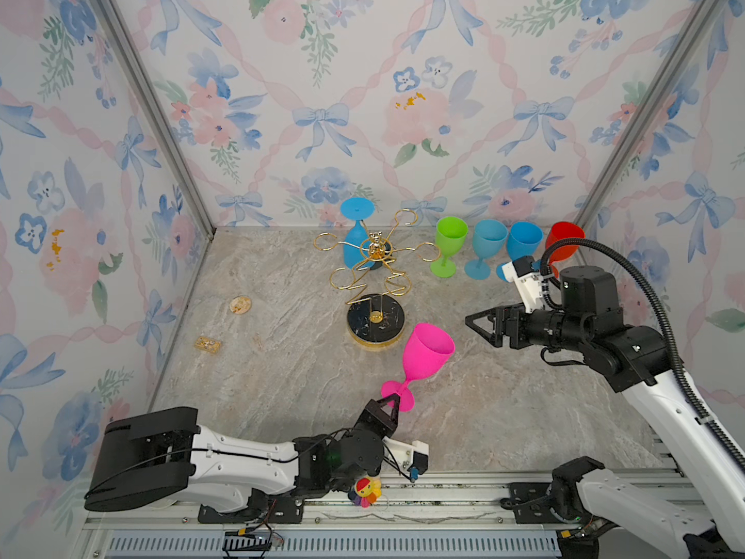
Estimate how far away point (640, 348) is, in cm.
48.1
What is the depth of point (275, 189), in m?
1.145
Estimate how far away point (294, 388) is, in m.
0.910
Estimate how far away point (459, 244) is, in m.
1.021
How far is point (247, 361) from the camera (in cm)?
95.3
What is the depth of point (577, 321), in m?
0.567
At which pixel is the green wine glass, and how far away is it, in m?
(451, 233), 1.006 m
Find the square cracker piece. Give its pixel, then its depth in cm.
(213, 346), 95.9 cm
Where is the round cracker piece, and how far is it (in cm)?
(239, 305), 104.5 cm
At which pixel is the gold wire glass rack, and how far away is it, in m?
(371, 285), 1.099 m
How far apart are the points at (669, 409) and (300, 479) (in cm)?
49.1
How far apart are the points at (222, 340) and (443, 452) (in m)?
0.598
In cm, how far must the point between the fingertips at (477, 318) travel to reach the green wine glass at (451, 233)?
35.4
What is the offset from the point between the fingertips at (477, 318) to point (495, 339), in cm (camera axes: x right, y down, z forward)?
0.4, 2.3, -9.0
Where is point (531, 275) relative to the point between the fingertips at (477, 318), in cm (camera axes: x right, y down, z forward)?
6.5, -7.9, -8.2
